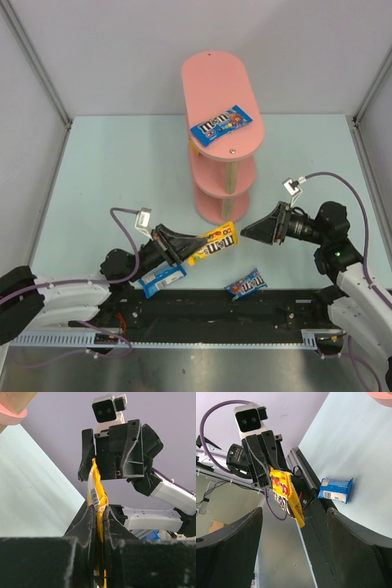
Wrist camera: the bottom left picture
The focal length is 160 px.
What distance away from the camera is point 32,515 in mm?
403

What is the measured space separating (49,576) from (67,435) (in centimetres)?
77.7

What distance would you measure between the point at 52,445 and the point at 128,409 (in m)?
0.39

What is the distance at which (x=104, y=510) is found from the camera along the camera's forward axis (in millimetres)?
132

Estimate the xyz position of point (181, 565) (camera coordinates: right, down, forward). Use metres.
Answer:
(0.016, 0.015, 0.030)

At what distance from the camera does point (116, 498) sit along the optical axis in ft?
2.66

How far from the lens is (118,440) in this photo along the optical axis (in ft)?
0.97

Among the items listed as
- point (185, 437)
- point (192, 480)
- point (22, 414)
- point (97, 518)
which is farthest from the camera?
point (192, 480)

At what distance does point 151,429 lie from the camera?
35.2cm

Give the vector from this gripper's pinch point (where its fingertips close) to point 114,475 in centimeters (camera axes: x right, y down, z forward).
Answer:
(2.9, -4.6, 15.3)

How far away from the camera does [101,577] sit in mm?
101

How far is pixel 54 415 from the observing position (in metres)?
0.73

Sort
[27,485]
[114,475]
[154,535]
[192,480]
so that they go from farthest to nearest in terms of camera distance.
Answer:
[154,535] → [192,480] → [27,485] → [114,475]

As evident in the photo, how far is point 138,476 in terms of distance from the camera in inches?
10.82

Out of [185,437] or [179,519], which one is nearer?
[179,519]

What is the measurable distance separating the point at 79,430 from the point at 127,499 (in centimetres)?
40.7

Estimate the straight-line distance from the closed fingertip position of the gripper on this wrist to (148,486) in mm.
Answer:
282

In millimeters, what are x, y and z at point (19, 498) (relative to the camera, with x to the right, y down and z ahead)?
(-195, 22, 402)

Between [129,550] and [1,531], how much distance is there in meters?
0.34

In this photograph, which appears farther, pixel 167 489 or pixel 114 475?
pixel 167 489

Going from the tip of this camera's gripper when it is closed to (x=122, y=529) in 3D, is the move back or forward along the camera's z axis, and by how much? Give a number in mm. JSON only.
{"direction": "back", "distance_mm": 58}

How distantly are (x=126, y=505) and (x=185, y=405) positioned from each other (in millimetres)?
517

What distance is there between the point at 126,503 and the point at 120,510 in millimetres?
329

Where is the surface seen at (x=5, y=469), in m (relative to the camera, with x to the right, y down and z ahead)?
(-0.247, -0.055, 0.429)

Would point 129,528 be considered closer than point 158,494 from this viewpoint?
No

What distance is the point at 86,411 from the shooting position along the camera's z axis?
27.86 inches

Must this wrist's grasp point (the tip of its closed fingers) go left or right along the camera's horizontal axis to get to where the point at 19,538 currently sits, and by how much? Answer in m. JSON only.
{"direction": "left", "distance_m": 0.020}
